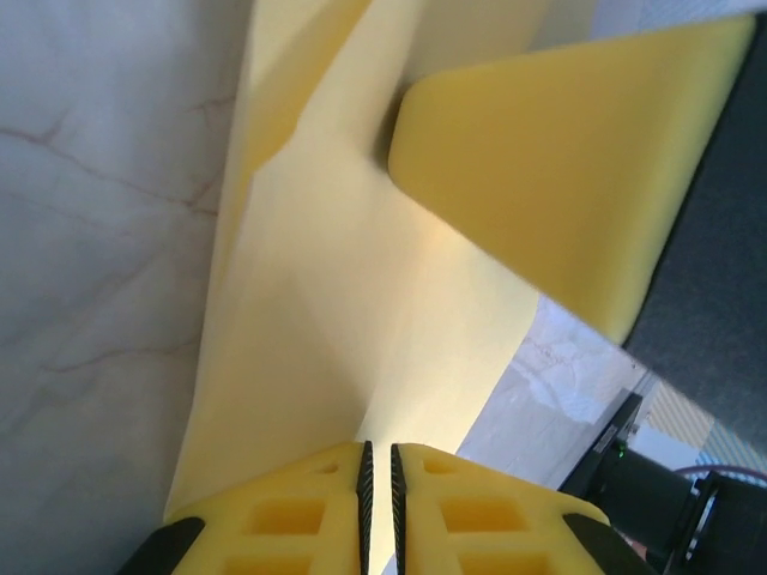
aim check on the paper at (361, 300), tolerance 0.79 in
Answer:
No
